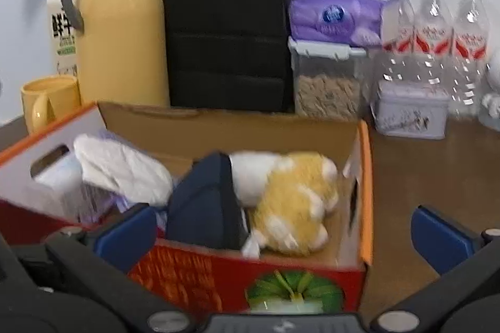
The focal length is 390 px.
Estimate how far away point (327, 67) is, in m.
0.55
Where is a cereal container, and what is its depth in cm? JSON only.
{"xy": [329, 73], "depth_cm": 55.0}
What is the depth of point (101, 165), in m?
0.29
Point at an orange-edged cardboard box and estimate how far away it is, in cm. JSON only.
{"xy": [200, 279], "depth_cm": 21.7}
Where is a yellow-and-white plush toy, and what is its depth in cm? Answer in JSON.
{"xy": [300, 191], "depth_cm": 30.4}
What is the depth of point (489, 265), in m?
0.07
